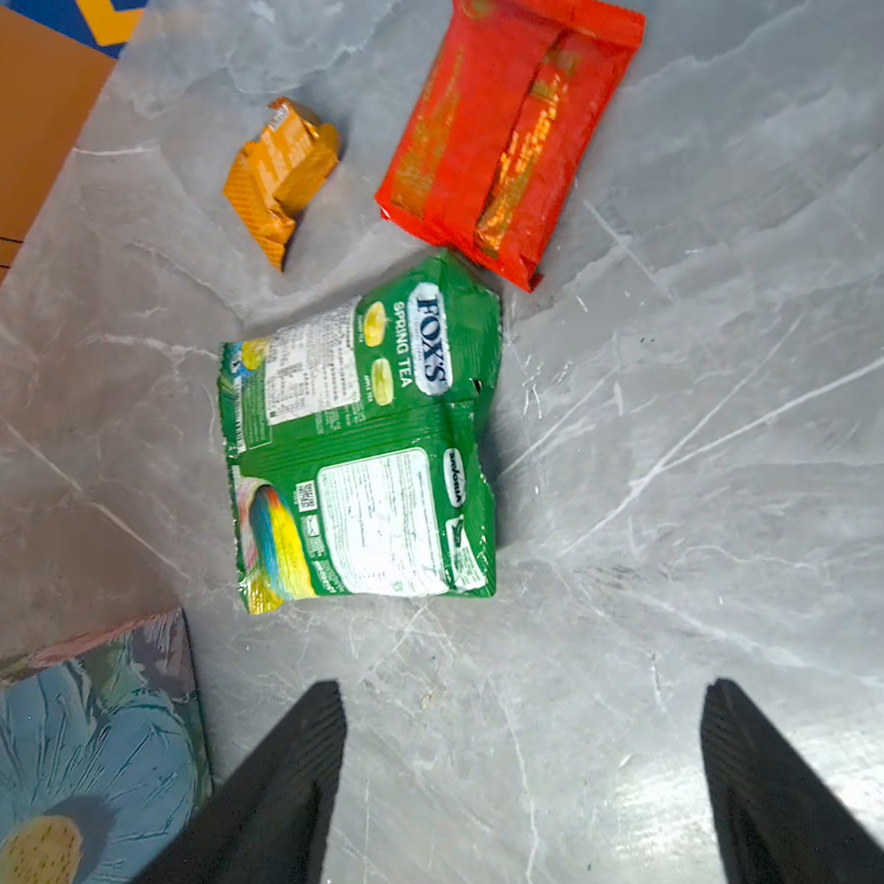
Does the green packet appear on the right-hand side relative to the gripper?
No.
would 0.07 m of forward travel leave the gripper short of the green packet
Yes.
